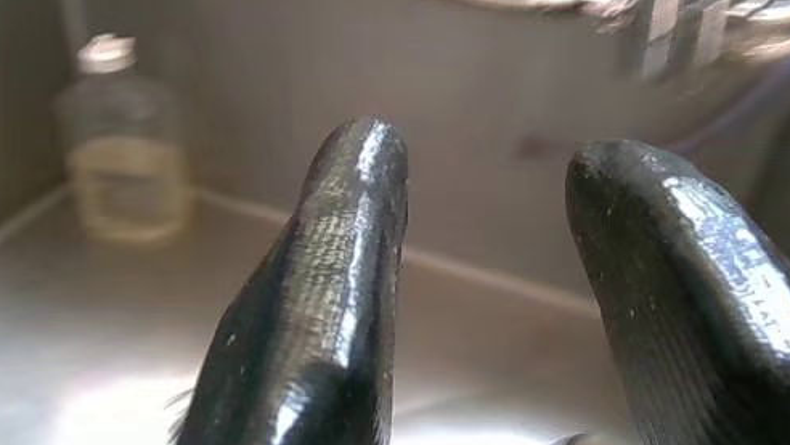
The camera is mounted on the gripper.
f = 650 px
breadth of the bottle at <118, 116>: 8.3 cm.
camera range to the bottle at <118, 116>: 47.4 cm.
